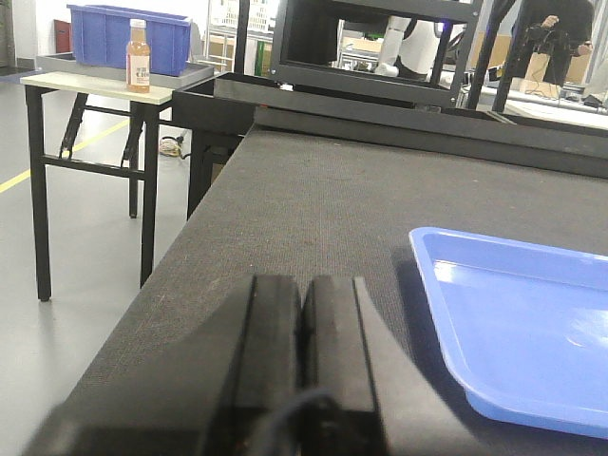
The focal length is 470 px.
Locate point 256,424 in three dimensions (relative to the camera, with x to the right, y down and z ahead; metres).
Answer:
(-0.005, 0.032, 0.070)

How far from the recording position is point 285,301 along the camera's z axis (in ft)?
0.326

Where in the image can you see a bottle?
(139,57)

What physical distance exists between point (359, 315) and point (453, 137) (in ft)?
3.068

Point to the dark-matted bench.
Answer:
(313, 190)

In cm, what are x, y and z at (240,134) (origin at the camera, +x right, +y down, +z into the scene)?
(-12.0, -16.8, 108.0)

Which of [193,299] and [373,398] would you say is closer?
[373,398]

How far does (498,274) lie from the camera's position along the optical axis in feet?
1.606

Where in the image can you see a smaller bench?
[96,85]

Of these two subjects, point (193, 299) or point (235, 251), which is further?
point (235, 251)

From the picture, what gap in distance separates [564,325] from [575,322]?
15 millimetres

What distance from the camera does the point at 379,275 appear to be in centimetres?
45.6

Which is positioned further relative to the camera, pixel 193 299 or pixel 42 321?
pixel 42 321

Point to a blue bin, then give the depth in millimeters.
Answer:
(96, 32), 1468 millimeters

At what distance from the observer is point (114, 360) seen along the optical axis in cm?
30.2

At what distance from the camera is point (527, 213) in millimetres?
707

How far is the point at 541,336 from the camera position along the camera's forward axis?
1.299 feet

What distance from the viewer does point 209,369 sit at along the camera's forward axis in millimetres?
73

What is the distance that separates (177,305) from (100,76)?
53.27 inches

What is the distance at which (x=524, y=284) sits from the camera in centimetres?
47.5

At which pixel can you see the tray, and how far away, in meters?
[532, 332], 0.399 meters
